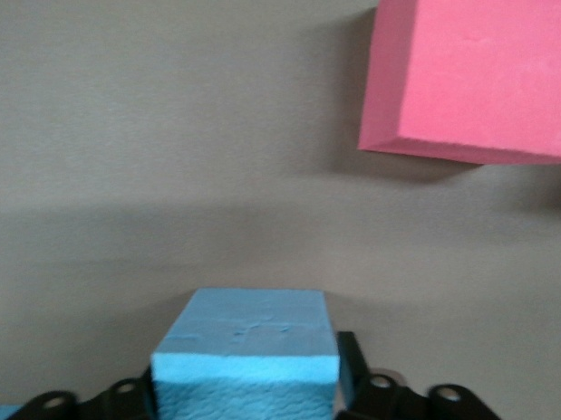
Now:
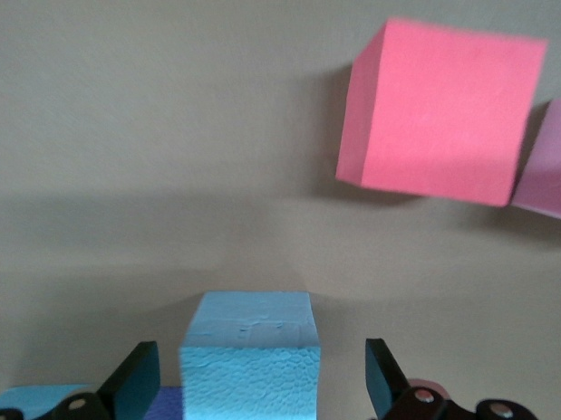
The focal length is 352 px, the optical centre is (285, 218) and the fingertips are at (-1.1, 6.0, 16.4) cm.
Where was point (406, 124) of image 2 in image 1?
[459, 51]
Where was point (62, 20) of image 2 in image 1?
out of view
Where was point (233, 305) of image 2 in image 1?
[230, 304]
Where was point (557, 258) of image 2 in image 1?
out of view
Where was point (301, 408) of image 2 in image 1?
out of view
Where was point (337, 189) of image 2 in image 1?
[359, 165]
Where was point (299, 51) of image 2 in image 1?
out of view
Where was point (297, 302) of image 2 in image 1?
[309, 302]
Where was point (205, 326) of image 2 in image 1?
[190, 327]
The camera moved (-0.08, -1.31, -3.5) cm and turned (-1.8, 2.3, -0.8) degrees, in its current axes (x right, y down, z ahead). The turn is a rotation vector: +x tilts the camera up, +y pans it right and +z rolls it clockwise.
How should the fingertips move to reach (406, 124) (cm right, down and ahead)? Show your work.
Match in image 1: (459, 51)
Lens distortion: small
With the camera's turn undone = (459, 51) rotated by (1.8, -2.3, 0.8) degrees = (447, 43)
Disparity in y = 43 − 124 = -81 px
Pixels from centre = 43 − 218 = -175 px
Depth = (focal length × move down − pixels from centre × move ahead) ÷ disparity = (352 × (-1.31) − (-175) × (-3.5)) ÷ (-81) = (-461.12 − 612.5) ÷ (-81) = -1073.62 ÷ (-81) = 13.3 cm
Right of the camera = (x − centre x) × depth ÷ focal length = (406 − 285) × 13.3 ÷ 352 = 4.6 cm
Down from the camera = (y − centre y) × depth ÷ focal length = (124 − 218) × 13.3 ÷ 352 = -3.6 cm
From the fingertips = (right, down, depth) − fingertips = (4.6, -3.6, 13.3) − (-1.1, 6.0, 16.4) = (5.7, -9.6, -3.1) cm
Is that point where the fingertips would close? no
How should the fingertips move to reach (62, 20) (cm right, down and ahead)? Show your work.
Match in image 1: out of view, so can't triangulate
Depth by eye ≈ 17.5 cm
Right of the camera ≈ -11.2 cm
Down from the camera ≈ -10.0 cm
From the fingertips = (right, down, depth) − fingertips = (-11.2, -10.0, 17.5) − (-1.1, 6.0, 16.4) = (-10.1, -16.0, 1.1) cm
Is that point where the fingertips would close? no
